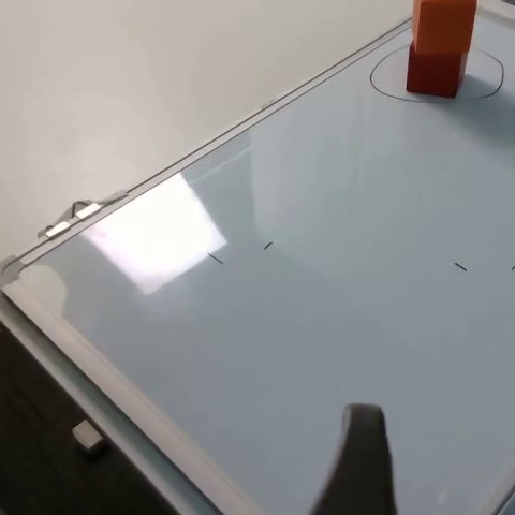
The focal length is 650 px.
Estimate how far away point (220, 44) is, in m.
0.73
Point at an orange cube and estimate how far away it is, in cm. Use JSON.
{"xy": [443, 24], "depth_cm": 57.9}
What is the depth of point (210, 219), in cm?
54.0
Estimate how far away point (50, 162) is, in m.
0.60
